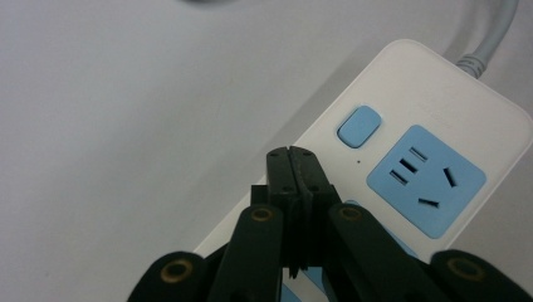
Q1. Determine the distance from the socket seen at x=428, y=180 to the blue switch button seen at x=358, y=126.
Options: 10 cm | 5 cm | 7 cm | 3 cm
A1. 3 cm

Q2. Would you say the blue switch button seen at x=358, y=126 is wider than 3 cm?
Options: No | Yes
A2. No

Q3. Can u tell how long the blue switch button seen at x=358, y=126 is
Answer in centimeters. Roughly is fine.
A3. 2 cm.

